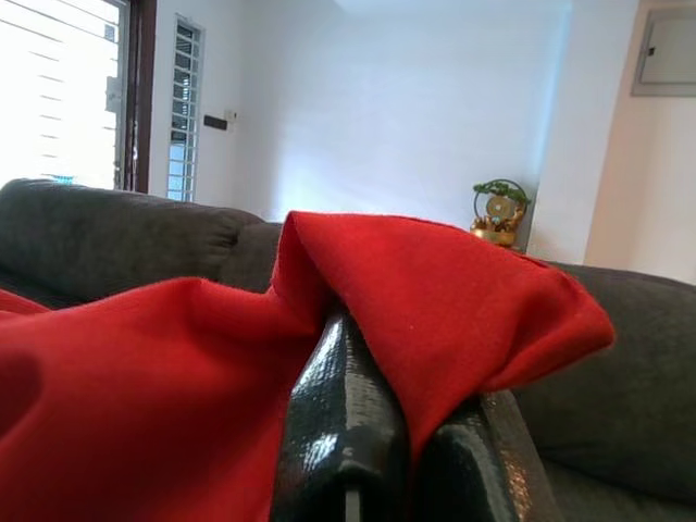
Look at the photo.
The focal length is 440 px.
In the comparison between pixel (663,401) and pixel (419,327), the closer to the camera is pixel (419,327).
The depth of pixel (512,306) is 6 cm.
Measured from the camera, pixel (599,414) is 47 cm away.
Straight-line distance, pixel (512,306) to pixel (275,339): 5 cm.
